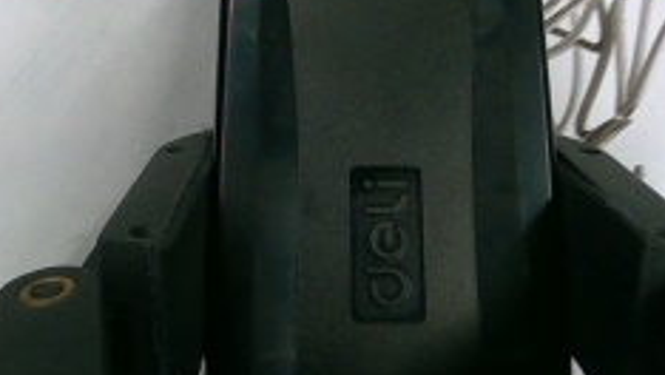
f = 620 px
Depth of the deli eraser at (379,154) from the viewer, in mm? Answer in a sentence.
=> Relative to the camera, the deli eraser at (379,154) sits at a depth of 78mm.
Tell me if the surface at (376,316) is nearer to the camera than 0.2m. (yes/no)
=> yes
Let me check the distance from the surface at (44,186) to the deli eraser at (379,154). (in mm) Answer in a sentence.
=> Taking depth into account, the surface at (44,186) and the deli eraser at (379,154) are 80mm apart.
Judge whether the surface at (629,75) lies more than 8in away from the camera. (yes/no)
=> no
